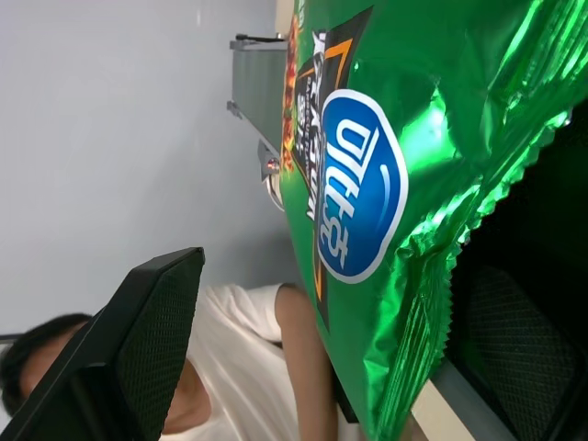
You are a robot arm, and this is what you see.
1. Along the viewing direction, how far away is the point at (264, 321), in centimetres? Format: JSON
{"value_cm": 68.0}
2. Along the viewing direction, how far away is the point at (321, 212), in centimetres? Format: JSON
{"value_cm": 10.2}
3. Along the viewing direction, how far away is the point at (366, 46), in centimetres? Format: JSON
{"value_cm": 7.6}
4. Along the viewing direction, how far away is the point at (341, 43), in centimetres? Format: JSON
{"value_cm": 9.0}
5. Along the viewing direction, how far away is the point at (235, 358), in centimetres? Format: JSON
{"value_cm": 66.7}
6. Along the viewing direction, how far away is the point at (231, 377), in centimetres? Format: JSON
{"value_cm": 65.1}
